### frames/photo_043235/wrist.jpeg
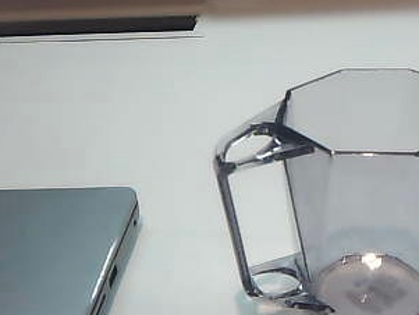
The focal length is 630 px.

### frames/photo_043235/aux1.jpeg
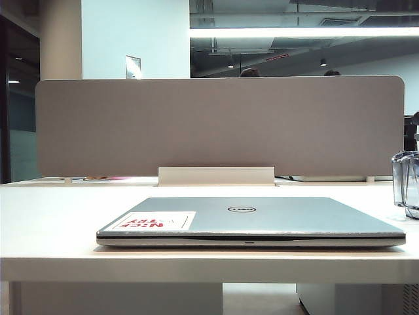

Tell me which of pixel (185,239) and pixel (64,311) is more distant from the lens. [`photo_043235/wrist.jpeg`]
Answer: Pixel (185,239)
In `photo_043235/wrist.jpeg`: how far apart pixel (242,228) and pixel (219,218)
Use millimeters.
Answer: Approx. 18 mm
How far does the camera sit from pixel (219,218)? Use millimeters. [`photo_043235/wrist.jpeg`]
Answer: Approx. 376 mm
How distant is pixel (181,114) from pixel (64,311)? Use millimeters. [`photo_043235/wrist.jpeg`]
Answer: Approx. 229 mm
